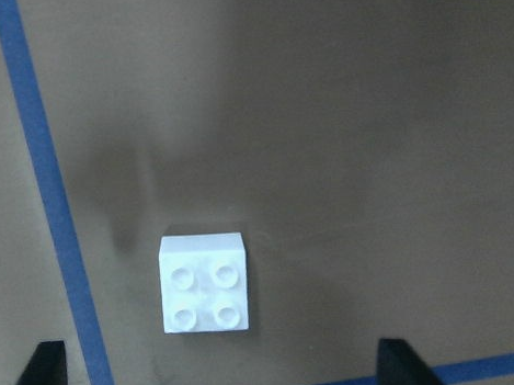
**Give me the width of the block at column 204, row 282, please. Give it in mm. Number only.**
32

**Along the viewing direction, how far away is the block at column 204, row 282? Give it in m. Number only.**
0.188

